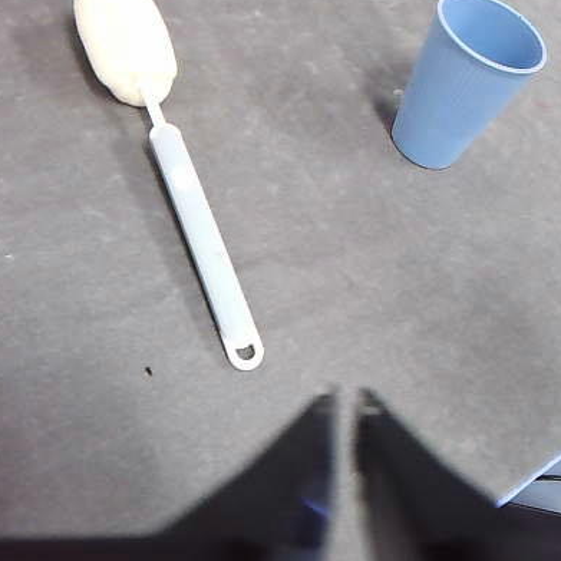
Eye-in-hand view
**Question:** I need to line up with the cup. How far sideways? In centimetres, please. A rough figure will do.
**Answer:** Right 8 centimeters.

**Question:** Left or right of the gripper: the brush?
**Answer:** Left.

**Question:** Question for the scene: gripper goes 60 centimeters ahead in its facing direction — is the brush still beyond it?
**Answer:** No.

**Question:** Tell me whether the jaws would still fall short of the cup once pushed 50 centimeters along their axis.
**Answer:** No.

